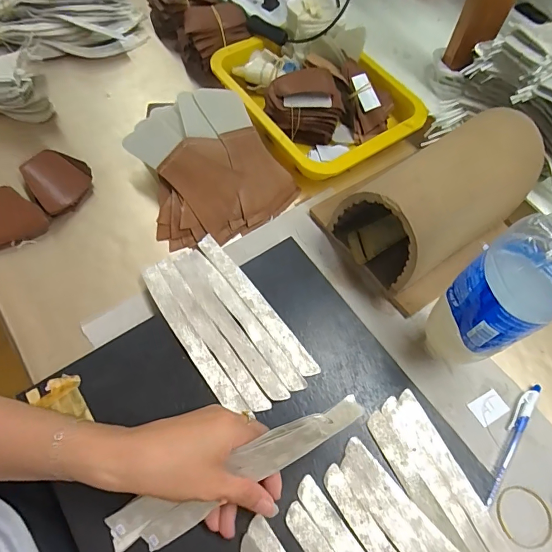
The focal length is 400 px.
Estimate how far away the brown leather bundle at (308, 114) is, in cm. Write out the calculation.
Edges: (264, 108), (344, 108)
Actual size ≈ 10.2 cm
Size in pixels = 344 - 264 = 80 px
Depth = focal length × actual size / size in pixels = 400 × 10.2 / 80 = 51.0 cm
